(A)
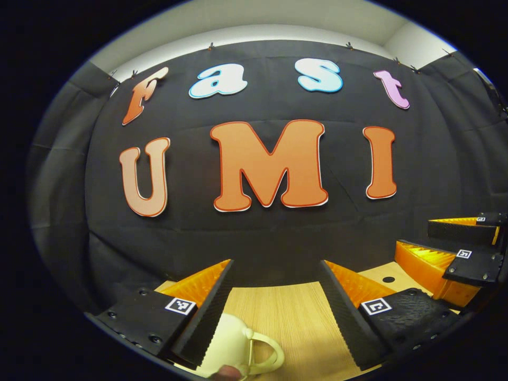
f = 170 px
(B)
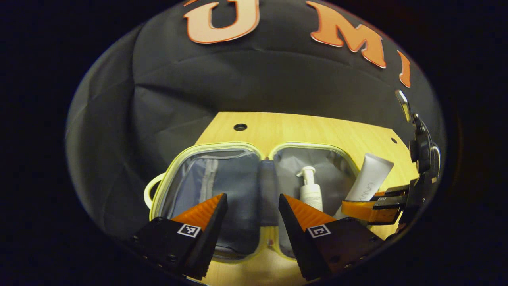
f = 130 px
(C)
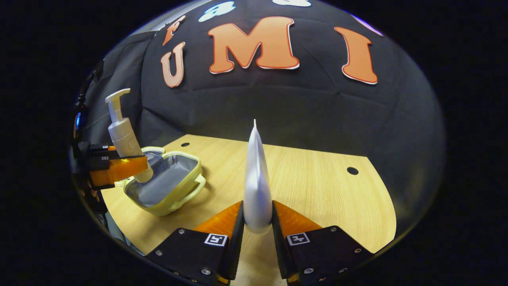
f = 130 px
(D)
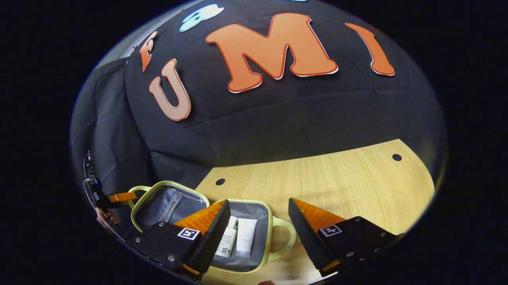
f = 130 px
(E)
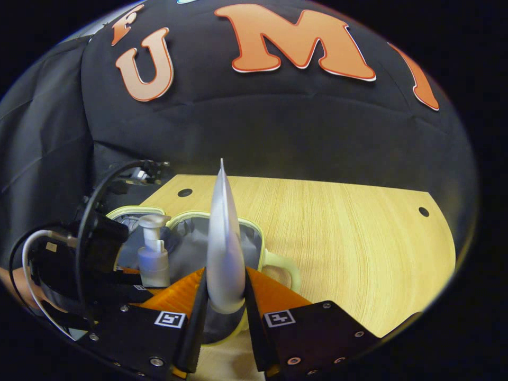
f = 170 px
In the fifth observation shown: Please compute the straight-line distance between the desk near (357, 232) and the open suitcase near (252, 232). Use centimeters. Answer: They're about 25.3 centimeters apart.
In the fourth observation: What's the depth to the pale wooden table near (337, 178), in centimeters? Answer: I'd say 36.1 centimeters.
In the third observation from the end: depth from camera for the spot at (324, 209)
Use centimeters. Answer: About 26.3 centimeters.
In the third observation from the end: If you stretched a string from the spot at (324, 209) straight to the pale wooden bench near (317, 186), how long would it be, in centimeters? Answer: It's about 9.1 centimeters.
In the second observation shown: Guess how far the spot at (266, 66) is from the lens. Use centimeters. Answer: Roughly 36.2 centimeters.
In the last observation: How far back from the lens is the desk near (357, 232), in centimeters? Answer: It's roughly 33.5 centimeters from the lens.
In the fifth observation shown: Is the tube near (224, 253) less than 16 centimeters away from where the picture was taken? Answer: Yes
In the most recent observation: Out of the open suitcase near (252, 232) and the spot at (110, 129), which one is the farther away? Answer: The spot at (110, 129) lies farther out.
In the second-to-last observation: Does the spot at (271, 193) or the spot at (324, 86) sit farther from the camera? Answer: The spot at (271, 193) is the more distant one.
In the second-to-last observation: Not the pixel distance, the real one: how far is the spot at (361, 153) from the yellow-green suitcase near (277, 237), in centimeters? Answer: The distance is about 47.8 centimeters.
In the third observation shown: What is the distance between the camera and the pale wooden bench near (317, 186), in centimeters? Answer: I'd say 34.0 centimeters.
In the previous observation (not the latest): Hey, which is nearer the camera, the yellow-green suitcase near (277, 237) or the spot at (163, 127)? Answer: the yellow-green suitcase near (277, 237)
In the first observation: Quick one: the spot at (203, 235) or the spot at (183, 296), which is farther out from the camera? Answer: The spot at (203, 235).
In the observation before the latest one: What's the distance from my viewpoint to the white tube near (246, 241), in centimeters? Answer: 25.2 centimeters from the camera.
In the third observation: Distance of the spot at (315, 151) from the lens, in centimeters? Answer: Estimated at 51.0 centimeters.
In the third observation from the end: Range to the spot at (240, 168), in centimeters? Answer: I'd say 45.1 centimeters.
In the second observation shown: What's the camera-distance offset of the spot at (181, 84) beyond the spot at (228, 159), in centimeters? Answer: Depth difference is 11.7 centimeters.
